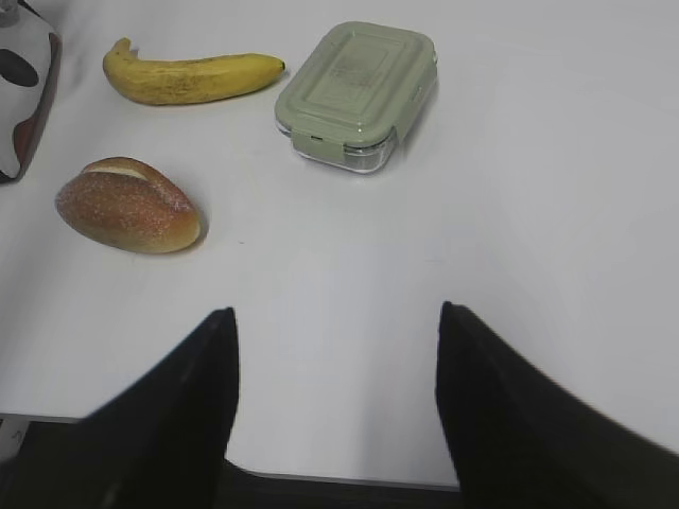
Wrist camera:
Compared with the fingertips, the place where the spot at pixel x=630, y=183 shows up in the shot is higher.
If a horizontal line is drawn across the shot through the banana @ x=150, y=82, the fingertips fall below it.
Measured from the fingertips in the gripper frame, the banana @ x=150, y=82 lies 16.7 centimeters to the left, 0.1 centimeters up and 41.2 centimeters forward.
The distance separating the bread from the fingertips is 30.3 centimeters.
